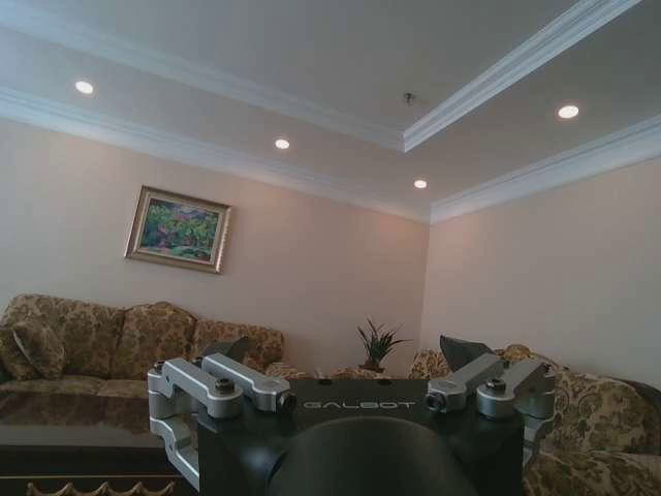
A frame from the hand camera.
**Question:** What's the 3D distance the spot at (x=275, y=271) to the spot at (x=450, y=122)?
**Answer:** about 2.03 m

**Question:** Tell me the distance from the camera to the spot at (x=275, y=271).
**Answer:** about 3.86 m

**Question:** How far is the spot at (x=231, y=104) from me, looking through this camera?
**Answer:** about 2.98 m

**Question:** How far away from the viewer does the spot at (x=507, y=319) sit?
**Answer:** about 3.29 m

